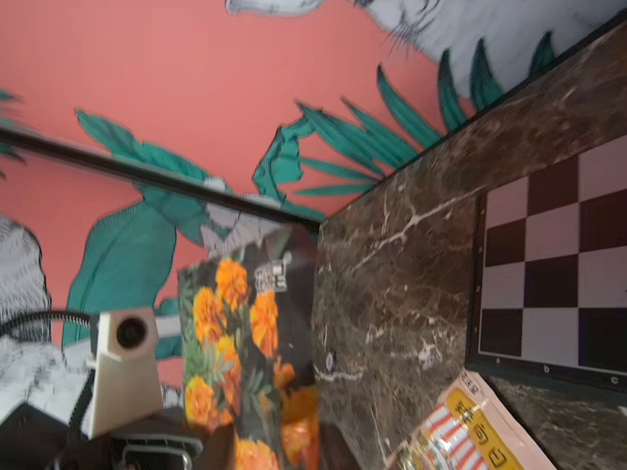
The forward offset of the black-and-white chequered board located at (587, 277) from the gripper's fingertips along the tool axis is 3.6 inches.
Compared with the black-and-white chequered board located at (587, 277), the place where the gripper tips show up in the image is lower.
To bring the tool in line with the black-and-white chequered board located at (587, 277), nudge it right.
